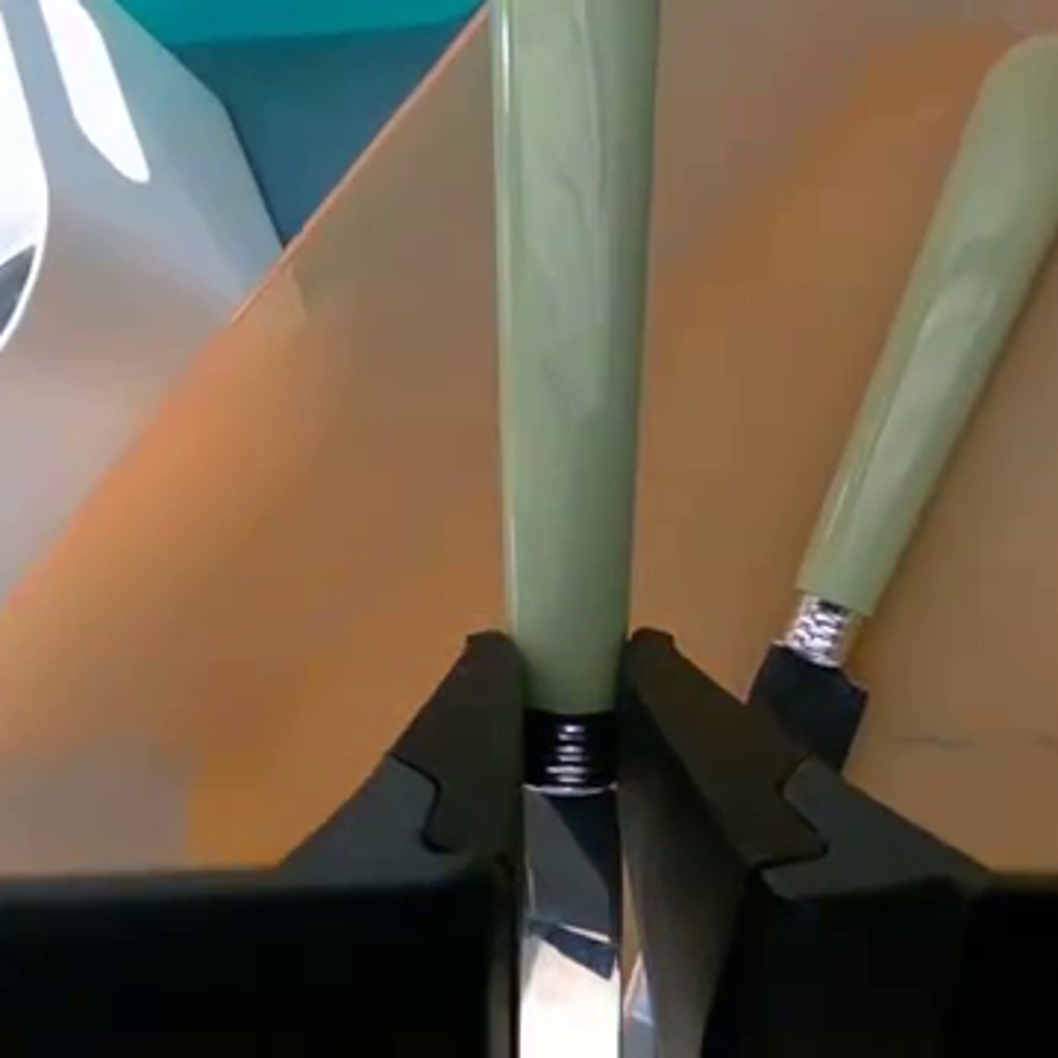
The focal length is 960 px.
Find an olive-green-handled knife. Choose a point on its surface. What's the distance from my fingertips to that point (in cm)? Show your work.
Where the fingertips would meet: at (577, 683), depth: about 10.9 cm
Olive-green-handled knife: at (1050, 89), depth: about 14.4 cm
Forward = object depth - fingertip depth = 14.4 - 10.9 = 3.5 cm
Right of the fingertips: about 7.6 cm
Down from the fingertips: about -8.4 cm
Total distance = sqrt(forward^2 + right^2 + down^2) = sqrt(3.5^2 + 7.6^2 + (-8.4)^2) = 11.9 cm
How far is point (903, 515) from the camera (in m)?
0.149
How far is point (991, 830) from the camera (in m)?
0.143
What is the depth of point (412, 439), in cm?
18.9
